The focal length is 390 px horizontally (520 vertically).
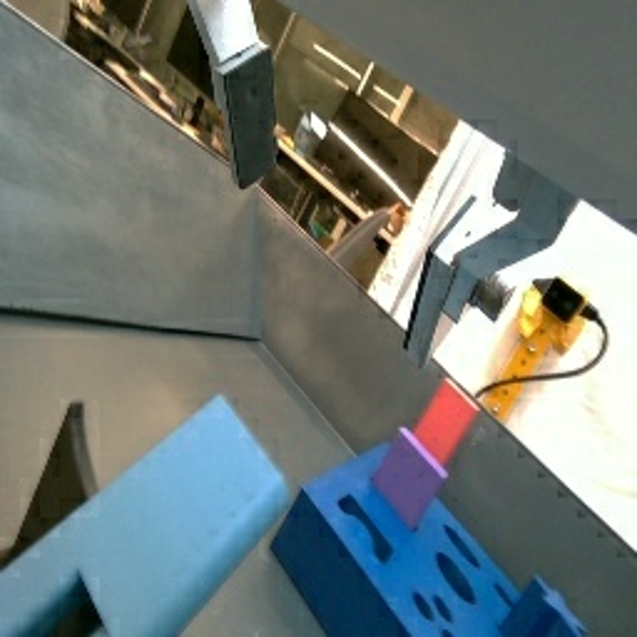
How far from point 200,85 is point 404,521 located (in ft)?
12.327

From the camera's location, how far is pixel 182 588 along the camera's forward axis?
14.0 centimetres

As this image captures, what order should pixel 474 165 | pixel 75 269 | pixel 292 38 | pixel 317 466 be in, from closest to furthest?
1. pixel 75 269
2. pixel 317 466
3. pixel 474 165
4. pixel 292 38

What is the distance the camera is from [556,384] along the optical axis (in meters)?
0.538

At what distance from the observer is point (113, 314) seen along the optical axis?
390 mm

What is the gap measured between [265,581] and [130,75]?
3.903 metres

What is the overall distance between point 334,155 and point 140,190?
2.802 metres

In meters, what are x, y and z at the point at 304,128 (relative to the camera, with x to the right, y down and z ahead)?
(-0.051, -1.173, 3.180)

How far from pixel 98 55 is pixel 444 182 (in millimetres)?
3865

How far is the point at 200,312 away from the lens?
0.507 meters

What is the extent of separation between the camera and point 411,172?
9.264 feet

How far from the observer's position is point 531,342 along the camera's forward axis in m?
0.538

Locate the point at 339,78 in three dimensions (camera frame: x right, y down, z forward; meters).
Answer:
(0.240, -1.507, 3.230)

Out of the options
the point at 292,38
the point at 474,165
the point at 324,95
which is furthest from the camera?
the point at 292,38

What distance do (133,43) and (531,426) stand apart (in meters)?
4.519

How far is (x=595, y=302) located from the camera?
0.533 meters

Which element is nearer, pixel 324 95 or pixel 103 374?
pixel 103 374

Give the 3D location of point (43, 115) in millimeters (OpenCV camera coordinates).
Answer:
(-246, -140, 353)

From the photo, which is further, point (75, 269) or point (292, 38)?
point (292, 38)

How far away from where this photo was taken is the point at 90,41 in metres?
3.394

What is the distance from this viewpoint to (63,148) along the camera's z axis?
36.6cm

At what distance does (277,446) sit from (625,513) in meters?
0.441

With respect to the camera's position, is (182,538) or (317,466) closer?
(182,538)
